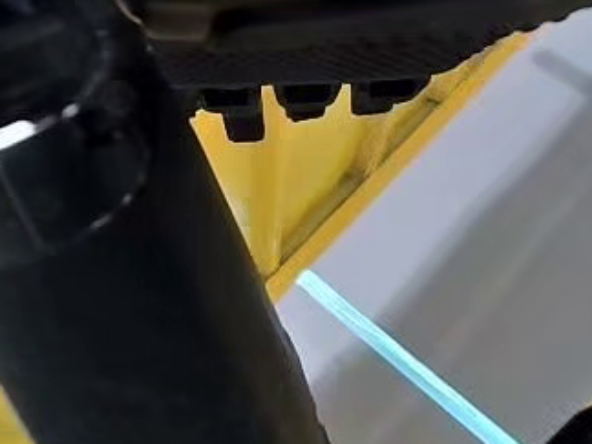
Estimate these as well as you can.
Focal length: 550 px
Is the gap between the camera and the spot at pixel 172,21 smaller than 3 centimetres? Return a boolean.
False

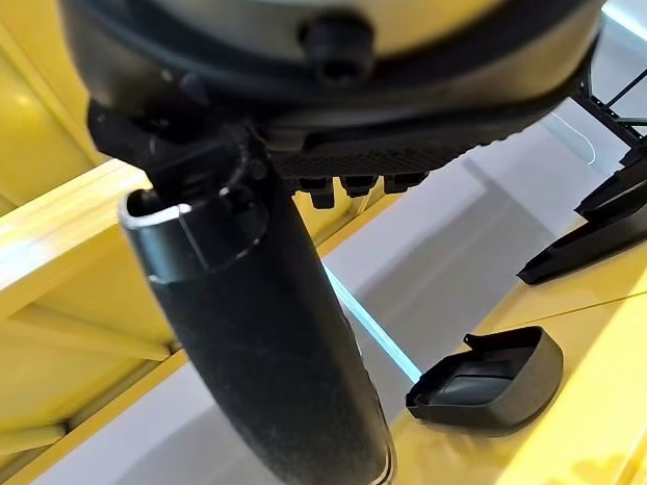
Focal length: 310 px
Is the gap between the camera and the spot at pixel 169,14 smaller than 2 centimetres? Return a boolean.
False

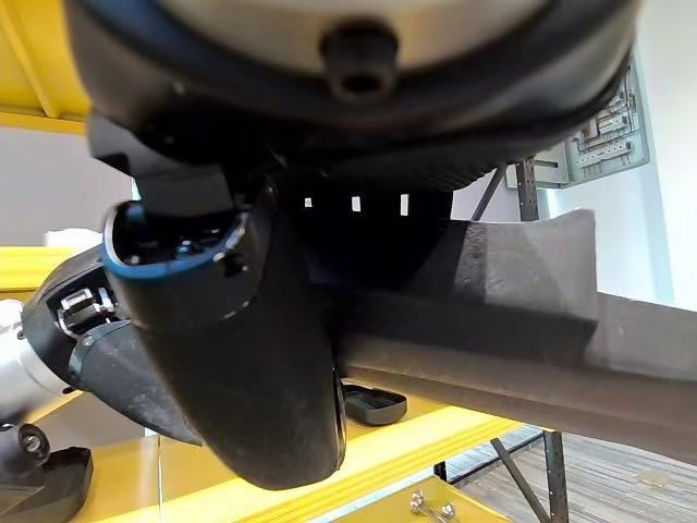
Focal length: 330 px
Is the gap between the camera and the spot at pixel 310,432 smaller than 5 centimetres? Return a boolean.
False

